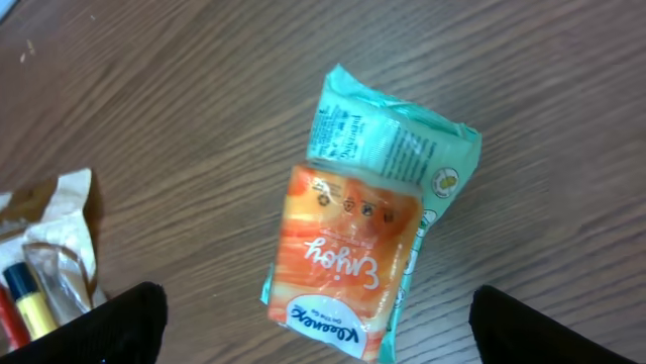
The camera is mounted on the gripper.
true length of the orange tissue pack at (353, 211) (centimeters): 7.6
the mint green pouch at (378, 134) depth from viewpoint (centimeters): 14.1
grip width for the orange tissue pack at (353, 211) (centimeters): 5.1
